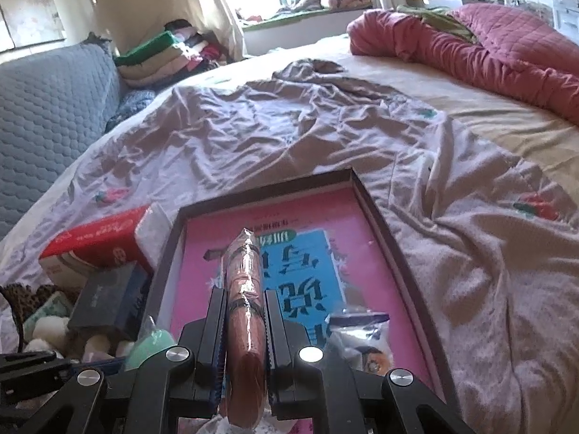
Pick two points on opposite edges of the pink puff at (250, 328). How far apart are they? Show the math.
Real size ≈ 1.2 cm
Edges: (227, 328), (265, 328)
Apparent size = 265 − 227 = 38 px
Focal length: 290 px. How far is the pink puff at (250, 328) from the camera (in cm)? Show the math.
Distance from the camera = focal length × real size / apparent size = 290 × 1.2 / 38 = 9.2 cm
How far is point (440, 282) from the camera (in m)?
0.20
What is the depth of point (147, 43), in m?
1.64
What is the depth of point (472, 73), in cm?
51.9
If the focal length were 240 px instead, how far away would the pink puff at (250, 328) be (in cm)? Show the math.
Distance from the camera = focal length × real size / apparent size = 240 × 1.2 / 38 = 7.6 cm
